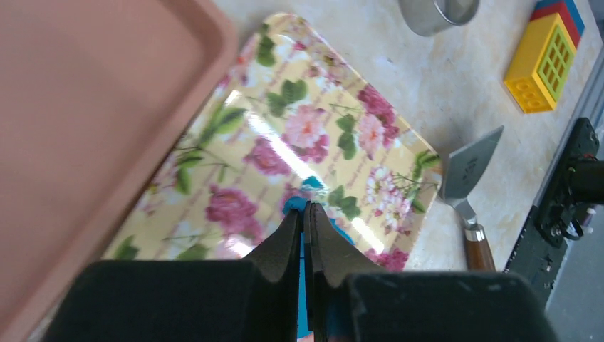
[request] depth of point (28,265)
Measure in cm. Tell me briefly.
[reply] The camera is separated from point (28,265) by 15.4 cm.
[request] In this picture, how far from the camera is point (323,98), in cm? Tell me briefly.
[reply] Point (323,98) sits 24.1 cm from the camera.
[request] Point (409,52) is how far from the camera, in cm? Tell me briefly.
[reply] Point (409,52) lies at roughly 29.0 cm from the camera.
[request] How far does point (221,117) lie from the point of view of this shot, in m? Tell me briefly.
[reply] The range from the camera to point (221,117) is 0.203 m.
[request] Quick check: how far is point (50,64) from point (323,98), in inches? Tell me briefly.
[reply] The 3D distance between point (50,64) and point (323,98) comes to 6.6 in.
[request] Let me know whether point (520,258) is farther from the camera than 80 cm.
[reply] no
